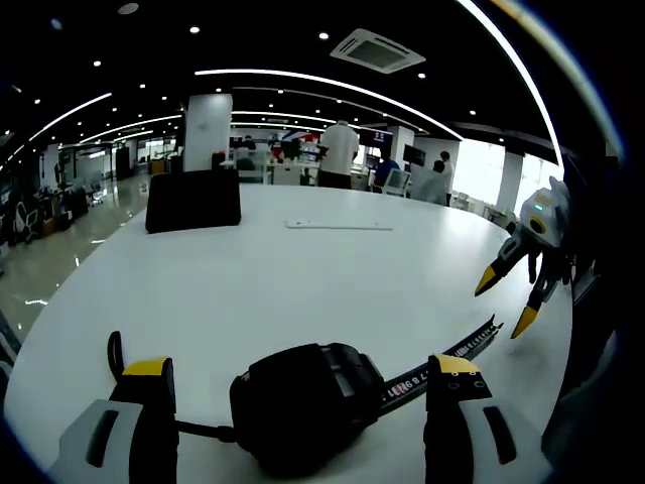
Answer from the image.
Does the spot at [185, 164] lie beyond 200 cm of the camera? Yes.
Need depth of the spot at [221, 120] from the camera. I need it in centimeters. Approximately 410.6 cm.
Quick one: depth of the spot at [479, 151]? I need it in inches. The depth is 154.5 in.
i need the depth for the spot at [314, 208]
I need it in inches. It's 24.7 in away.
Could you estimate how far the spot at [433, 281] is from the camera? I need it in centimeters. It's about 31.9 cm away.
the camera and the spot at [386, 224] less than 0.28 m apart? No.
